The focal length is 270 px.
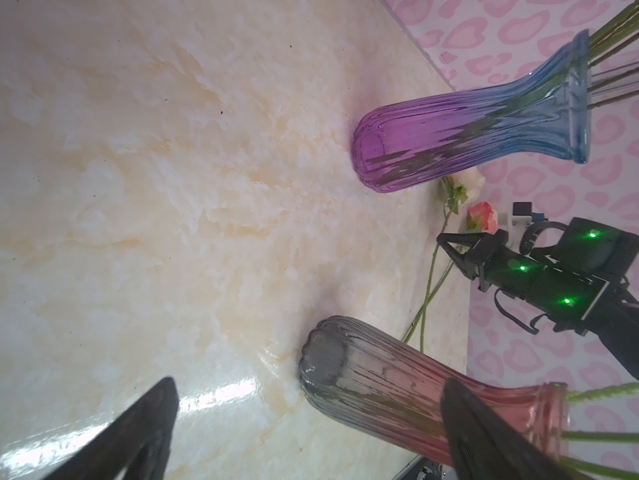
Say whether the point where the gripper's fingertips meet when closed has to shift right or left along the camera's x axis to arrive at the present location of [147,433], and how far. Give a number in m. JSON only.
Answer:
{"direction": "left", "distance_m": 0.044}

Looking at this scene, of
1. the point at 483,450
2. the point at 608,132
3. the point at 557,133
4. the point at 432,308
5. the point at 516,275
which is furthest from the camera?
the point at 608,132

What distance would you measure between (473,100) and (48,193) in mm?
363

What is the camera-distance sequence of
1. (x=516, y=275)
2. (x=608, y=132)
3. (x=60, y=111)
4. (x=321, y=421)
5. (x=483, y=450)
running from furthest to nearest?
(x=608, y=132) > (x=516, y=275) > (x=321, y=421) > (x=60, y=111) > (x=483, y=450)

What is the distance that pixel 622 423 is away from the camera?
56.9 centimetres

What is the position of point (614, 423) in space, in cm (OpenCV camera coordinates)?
(59.5, 34.5, 57.5)

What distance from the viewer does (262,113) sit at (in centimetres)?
26.8

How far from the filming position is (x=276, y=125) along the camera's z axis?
0.280 m

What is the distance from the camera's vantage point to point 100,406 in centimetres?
17.8

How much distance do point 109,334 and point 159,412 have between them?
0.465ft

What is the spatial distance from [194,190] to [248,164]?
0.058 m

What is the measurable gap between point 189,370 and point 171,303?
2.22 inches

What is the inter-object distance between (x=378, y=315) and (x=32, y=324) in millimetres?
377

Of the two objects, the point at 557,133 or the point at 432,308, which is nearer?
the point at 557,133

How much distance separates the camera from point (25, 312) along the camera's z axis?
0.500 feet

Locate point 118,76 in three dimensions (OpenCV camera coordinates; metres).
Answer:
(-0.143, -0.109, 0.184)

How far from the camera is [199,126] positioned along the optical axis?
22.4cm

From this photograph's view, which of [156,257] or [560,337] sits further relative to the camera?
[560,337]

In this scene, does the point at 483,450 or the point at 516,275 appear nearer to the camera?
the point at 483,450

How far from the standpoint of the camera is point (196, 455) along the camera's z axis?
226 millimetres

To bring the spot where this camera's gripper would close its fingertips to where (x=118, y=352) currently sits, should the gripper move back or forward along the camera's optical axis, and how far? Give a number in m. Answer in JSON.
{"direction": "forward", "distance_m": 0.092}

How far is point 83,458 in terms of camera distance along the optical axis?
0.059 metres

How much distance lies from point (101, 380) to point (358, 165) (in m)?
0.333

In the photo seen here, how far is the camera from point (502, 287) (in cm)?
42.5

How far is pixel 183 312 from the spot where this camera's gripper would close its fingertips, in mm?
163

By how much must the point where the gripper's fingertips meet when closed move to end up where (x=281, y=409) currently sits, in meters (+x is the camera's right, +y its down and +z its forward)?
(-0.036, 0.121, 0.195)

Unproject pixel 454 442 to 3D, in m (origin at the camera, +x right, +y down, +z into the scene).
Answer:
(0.043, 0.061, 0.089)
